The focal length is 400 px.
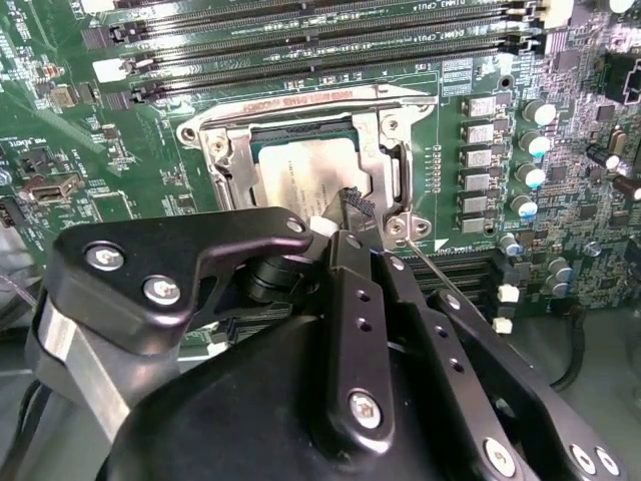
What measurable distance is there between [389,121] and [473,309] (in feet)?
0.250

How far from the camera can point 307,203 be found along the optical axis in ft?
0.552

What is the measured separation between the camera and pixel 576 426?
0.088m

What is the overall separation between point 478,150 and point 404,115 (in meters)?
0.033

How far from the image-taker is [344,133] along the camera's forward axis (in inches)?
6.11

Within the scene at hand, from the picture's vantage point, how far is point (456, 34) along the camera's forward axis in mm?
140

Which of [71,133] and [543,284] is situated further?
[543,284]

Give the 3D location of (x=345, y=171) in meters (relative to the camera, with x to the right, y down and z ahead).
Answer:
(0.010, -0.026, 0.161)

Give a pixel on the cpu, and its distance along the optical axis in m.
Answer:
[305, 170], 0.161 m

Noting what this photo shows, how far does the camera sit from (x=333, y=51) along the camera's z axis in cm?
14.3

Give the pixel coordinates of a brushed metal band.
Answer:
(63,346)

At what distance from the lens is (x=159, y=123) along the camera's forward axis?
15.9cm

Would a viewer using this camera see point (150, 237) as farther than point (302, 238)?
No

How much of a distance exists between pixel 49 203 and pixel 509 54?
0.665ft

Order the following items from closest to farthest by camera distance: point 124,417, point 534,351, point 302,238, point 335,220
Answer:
point 124,417
point 302,238
point 335,220
point 534,351

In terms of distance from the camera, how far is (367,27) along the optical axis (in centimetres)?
13.9

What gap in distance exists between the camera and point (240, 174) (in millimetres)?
163

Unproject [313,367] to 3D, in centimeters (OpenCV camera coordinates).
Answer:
(-0.1, 2.5, 7.6)

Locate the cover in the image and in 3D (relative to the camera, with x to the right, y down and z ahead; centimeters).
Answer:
(232, 170), at (-3.5, -2.7, 16.2)

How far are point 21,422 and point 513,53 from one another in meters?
0.260
